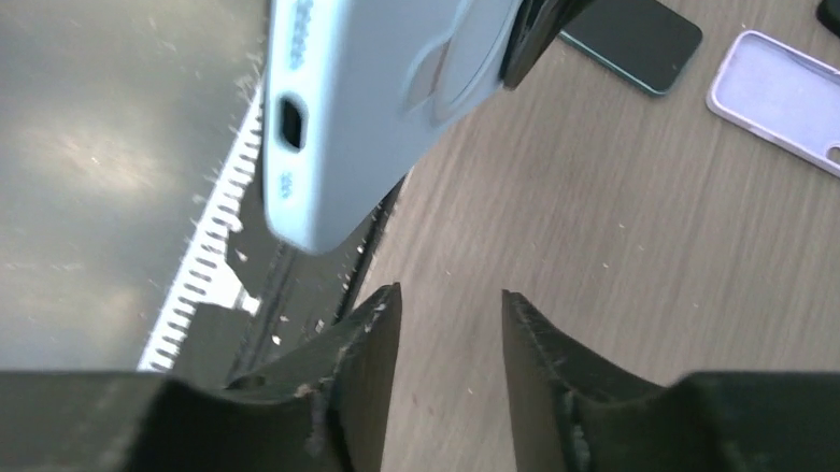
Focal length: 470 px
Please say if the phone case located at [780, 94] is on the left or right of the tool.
Right.
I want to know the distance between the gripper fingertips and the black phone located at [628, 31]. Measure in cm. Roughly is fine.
About 33cm straight-line.
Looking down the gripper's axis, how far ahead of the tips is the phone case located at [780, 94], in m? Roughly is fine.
About 0.26m along the axis.
